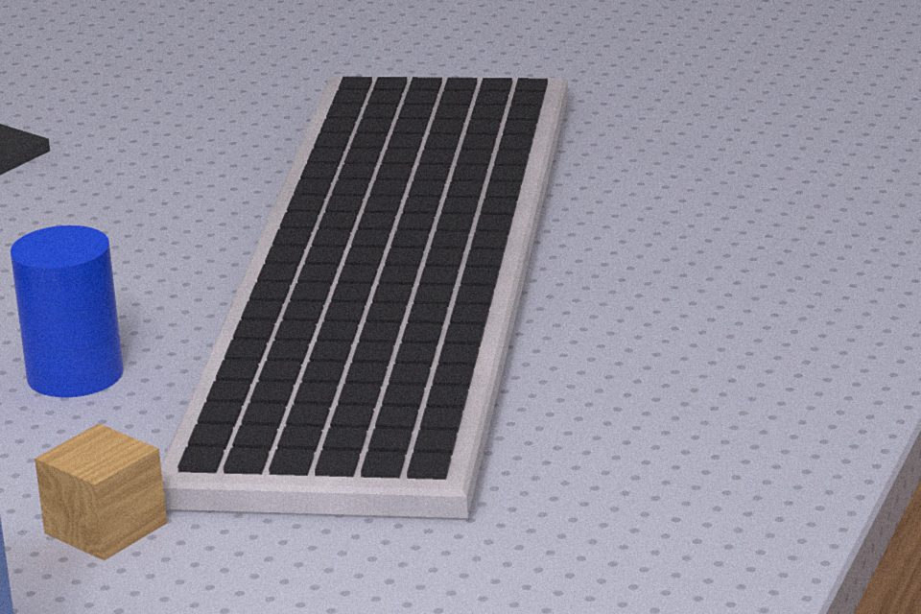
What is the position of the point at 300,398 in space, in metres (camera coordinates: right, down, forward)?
(-0.068, 0.039, 1.205)

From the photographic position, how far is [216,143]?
1494 millimetres

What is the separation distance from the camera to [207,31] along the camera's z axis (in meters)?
1.639

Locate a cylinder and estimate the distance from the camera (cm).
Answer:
(67, 311), 123.1 cm

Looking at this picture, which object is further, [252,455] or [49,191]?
[49,191]

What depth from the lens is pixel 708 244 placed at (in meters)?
1.360

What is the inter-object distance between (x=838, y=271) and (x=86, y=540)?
397mm

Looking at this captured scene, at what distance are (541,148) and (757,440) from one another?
293 mm

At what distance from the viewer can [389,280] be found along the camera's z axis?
130.2 centimetres

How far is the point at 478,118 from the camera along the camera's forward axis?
1.466 meters

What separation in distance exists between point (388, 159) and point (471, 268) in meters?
0.133

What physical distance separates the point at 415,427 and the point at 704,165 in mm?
318

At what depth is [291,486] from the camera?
114.7cm

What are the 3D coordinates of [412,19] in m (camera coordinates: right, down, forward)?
(-0.028, -0.167, 1.641)

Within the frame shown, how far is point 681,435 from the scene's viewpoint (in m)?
1.197

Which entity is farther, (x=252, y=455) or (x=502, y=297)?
(x=502, y=297)

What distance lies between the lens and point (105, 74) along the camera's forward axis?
1.587 meters

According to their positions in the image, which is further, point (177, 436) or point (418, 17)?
point (418, 17)
